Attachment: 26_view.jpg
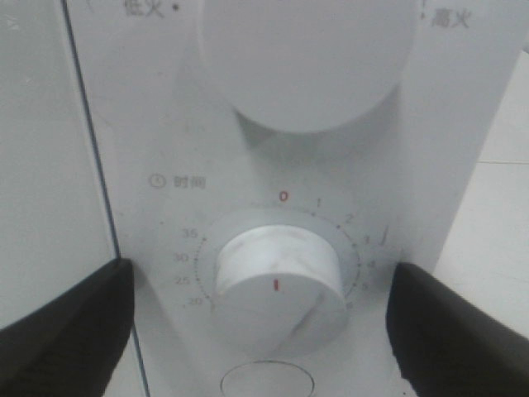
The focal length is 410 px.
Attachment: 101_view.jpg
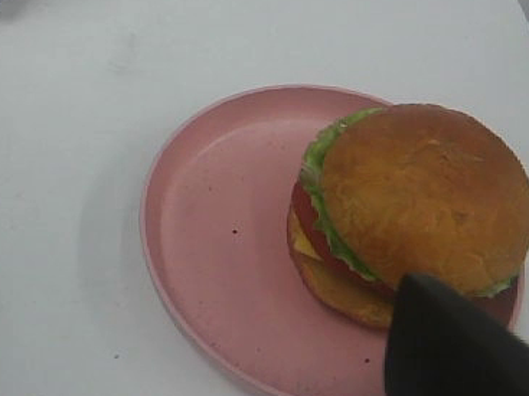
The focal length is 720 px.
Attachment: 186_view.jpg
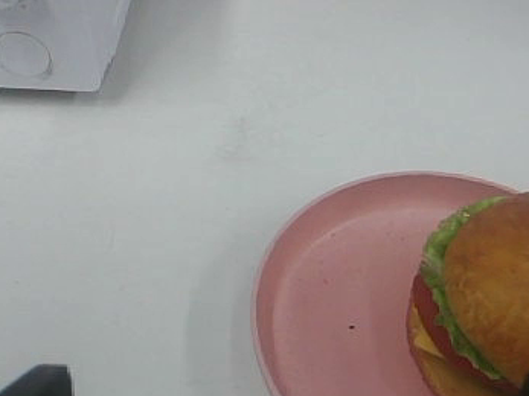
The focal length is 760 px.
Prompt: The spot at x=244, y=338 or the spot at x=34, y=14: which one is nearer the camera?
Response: The spot at x=244, y=338

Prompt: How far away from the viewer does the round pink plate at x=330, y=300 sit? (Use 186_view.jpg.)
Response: 42.0 cm

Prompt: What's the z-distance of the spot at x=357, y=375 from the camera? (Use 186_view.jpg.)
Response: 38.9 cm

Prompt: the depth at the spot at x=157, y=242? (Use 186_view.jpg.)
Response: 45.4 cm

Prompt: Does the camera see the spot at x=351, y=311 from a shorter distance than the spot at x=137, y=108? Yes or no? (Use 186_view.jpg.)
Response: Yes

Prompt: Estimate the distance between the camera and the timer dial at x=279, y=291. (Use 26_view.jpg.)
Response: 10.2 cm

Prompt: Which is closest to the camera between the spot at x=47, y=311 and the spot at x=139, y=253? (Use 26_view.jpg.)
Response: The spot at x=47, y=311

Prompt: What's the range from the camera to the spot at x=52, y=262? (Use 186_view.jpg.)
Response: 44.5 cm

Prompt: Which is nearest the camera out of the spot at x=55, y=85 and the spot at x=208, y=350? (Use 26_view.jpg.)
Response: The spot at x=55, y=85

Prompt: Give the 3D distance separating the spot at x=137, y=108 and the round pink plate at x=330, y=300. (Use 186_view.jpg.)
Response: 20.5 cm

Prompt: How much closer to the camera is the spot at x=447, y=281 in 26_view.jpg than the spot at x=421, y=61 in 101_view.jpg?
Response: 26.0 cm

